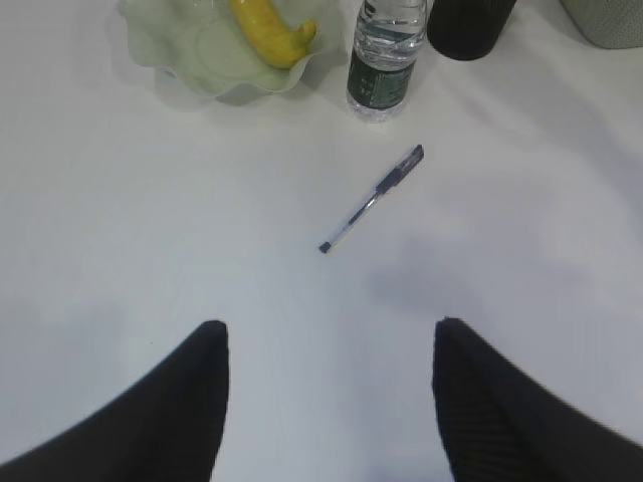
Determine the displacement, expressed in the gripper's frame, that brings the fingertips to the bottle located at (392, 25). Right by 5.3 centimeters / up by 7.9 centimeters / forward by 33.3 centimeters
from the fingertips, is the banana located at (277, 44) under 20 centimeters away No
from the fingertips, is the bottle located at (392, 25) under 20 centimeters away No
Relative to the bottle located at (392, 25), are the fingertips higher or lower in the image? Lower
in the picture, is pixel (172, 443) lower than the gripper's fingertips Yes
